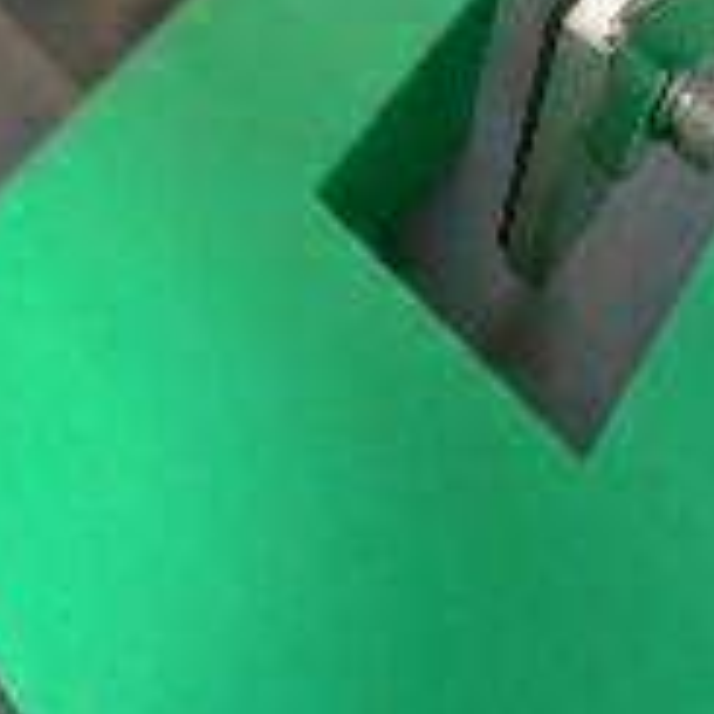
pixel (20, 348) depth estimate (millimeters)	105
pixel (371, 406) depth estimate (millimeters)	105
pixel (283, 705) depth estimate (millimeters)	94
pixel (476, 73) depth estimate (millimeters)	147
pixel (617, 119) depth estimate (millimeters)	114
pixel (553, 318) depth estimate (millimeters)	146
